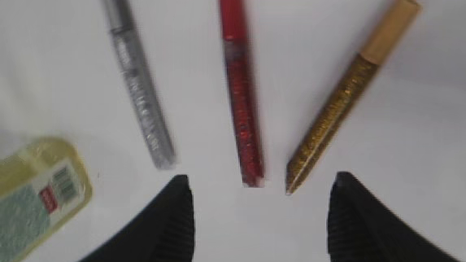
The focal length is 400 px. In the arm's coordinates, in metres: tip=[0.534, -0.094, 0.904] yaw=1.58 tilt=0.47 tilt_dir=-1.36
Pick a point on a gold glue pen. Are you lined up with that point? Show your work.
Gold glue pen: pixel (403, 10)
Spot straight below the gripper: (351, 52)
Offset right in the picture ≈ 0.022 m
Offset up in the picture ≈ 0.027 m
Picture right, in the arm's axes = (cos(yaw), sin(yaw)) = (cos(1.58), sin(1.58)) = (-0.009, 1.000)
Picture up, in the arm's axes = (-sin(yaw), cos(yaw)) = (-1.000, -0.009)
Move = offset right × picture right + offset up × picture up = 0.022 × (-0.009, 1.000) + 0.027 × (-1.000, -0.009) = (-0.027, 0.022) m
Target = tip + move = (0.534, -0.094) + (-0.027, 0.022) = (0.507, -0.072) m
Length of the move = √((-0.027)² + 0.022²) = 0.035 m
Lined up (within 0.02 m)? 0.035 ≥ 0.02, so no
